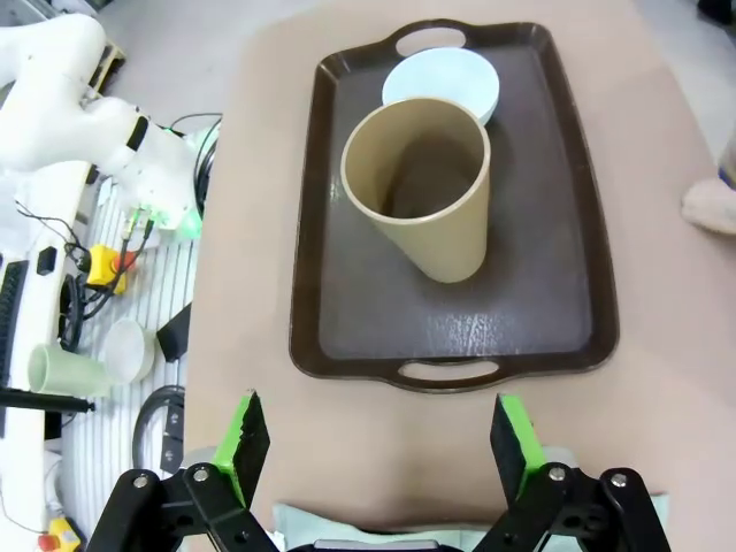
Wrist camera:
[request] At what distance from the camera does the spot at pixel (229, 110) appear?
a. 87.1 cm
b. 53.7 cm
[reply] b
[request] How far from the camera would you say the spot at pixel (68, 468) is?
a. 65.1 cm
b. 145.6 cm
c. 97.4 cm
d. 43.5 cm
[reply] a
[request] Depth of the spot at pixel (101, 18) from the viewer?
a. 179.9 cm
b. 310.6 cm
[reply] b
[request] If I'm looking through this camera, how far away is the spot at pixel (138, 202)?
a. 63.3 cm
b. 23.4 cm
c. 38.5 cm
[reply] a
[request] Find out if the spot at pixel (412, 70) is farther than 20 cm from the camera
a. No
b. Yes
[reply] b
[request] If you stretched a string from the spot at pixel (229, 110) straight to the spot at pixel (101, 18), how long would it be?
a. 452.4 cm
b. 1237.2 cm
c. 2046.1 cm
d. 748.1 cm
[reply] a
